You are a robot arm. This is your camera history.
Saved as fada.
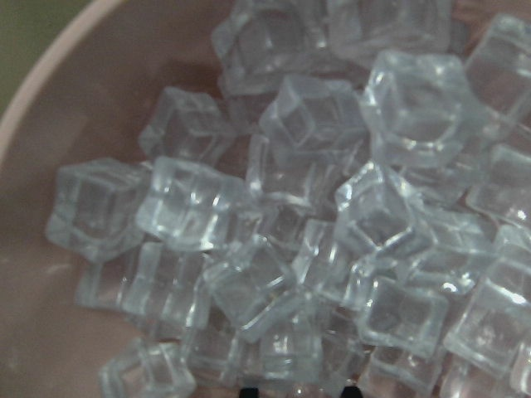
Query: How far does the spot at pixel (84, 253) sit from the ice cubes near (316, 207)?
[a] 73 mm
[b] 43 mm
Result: a
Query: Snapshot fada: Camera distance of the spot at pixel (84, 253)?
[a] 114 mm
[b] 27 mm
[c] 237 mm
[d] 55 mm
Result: a
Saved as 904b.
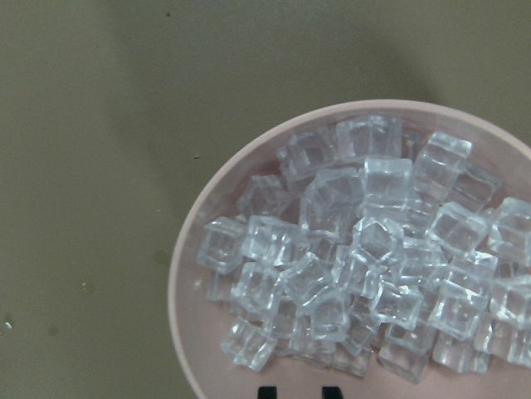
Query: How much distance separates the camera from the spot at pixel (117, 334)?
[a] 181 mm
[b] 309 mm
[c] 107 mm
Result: b
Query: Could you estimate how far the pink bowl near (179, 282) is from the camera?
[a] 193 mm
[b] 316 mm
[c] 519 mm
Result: a
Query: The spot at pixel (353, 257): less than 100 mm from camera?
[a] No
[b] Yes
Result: a
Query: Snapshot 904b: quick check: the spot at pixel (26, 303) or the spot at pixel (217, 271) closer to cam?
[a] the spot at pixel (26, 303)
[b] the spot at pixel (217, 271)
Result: b
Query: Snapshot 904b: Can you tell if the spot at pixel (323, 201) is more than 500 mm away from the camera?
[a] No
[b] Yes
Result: a
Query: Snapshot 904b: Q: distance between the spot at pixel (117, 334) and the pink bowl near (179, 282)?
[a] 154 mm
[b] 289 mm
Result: a
